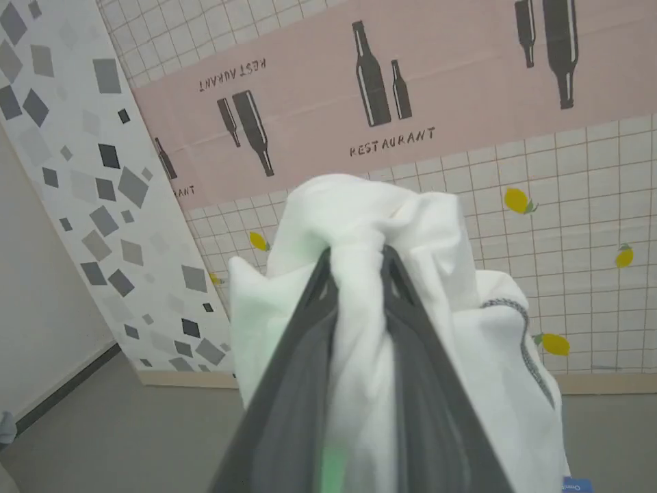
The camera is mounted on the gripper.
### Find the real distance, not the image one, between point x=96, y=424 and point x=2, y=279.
Best guess: 63.4 centimetres.

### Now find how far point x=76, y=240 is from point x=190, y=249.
Around 42.9 centimetres.

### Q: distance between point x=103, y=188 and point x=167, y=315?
Around 41.5 centimetres.

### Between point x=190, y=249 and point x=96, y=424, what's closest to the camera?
The nearer one is point x=190, y=249.

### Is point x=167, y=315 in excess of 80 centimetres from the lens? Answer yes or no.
Yes

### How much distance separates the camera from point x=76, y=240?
It's about 105.3 centimetres away.

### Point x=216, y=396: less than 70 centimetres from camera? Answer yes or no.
No

